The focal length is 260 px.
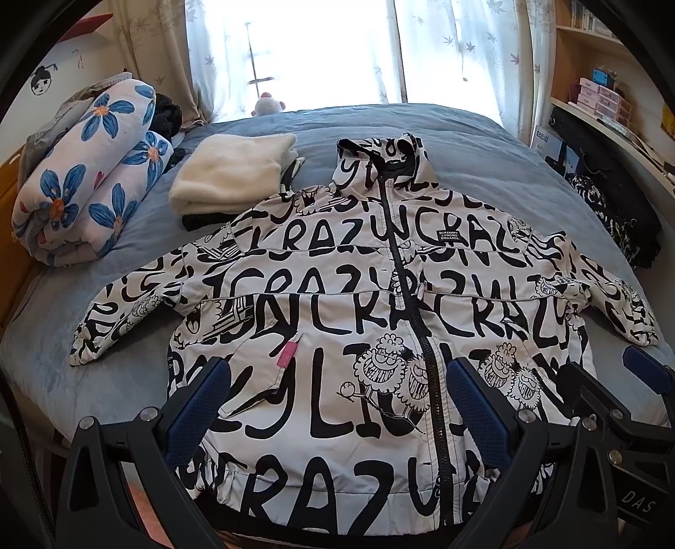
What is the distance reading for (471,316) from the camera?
0.325m

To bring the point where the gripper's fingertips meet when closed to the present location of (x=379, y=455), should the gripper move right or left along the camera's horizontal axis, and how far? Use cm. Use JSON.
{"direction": "right", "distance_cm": 4.2}

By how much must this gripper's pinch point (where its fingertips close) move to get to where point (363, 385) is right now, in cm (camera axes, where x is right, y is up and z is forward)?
(2.9, -6.8, 12.4)

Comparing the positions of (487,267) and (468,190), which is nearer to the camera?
(487,267)

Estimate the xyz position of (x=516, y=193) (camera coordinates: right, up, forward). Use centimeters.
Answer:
(47.0, 24.2, 52.5)

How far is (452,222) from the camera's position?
1.494 ft

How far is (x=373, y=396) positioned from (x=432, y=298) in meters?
0.179

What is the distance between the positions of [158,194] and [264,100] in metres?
0.806

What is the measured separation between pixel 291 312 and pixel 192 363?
15.9 centimetres

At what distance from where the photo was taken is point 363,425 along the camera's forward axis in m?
0.234

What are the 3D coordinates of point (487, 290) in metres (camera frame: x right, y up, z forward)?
(0.234, -0.006, 0.353)

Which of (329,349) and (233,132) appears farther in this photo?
(233,132)

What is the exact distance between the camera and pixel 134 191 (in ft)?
1.983

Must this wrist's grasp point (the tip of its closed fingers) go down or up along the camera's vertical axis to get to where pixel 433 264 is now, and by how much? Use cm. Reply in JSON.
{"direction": "up", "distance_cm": 7.1}

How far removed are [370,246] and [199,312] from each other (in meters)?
0.297

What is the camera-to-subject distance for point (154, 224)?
1.848ft

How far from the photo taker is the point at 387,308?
339 millimetres

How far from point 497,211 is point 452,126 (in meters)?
0.581

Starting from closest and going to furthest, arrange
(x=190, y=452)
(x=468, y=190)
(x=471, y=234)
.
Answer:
(x=190, y=452)
(x=471, y=234)
(x=468, y=190)

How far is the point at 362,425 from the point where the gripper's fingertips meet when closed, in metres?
0.150

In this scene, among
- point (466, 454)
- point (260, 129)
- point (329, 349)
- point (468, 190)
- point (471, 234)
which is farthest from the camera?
point (260, 129)

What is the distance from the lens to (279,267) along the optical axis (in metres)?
0.415

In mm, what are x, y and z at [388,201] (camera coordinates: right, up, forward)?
(108, 176, 509)

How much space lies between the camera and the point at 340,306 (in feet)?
1.146

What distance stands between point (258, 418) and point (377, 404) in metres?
0.129

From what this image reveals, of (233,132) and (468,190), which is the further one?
(233,132)

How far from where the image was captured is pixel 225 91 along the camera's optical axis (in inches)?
39.42
